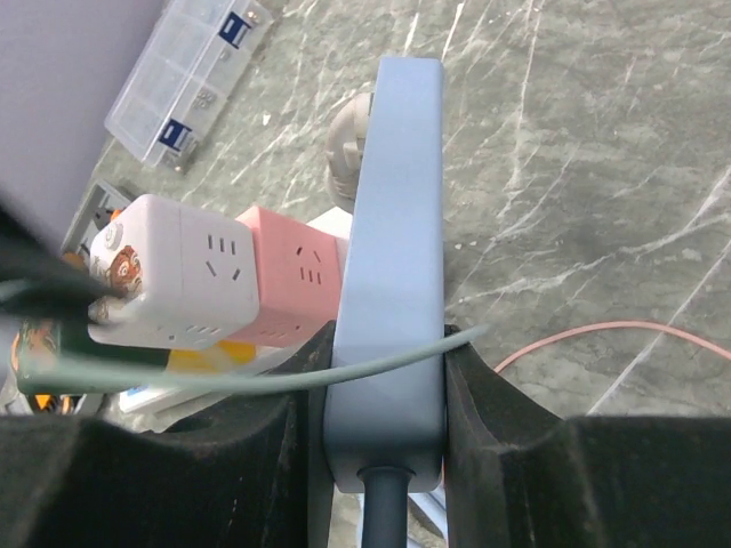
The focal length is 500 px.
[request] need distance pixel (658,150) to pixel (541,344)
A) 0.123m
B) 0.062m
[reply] A
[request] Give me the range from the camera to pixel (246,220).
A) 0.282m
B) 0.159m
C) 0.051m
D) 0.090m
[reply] A
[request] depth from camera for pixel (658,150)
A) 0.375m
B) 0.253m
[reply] B
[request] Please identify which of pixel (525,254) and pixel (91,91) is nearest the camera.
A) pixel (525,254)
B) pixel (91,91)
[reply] A
